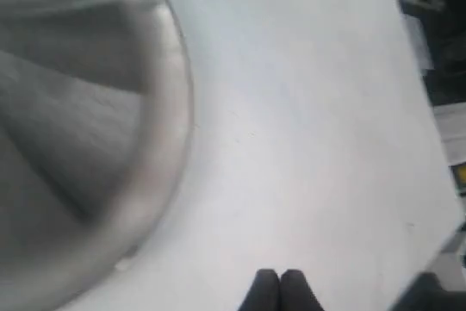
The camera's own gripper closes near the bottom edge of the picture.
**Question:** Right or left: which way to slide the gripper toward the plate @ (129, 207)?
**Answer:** Left

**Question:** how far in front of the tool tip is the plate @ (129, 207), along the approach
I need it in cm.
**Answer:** 11.1 cm

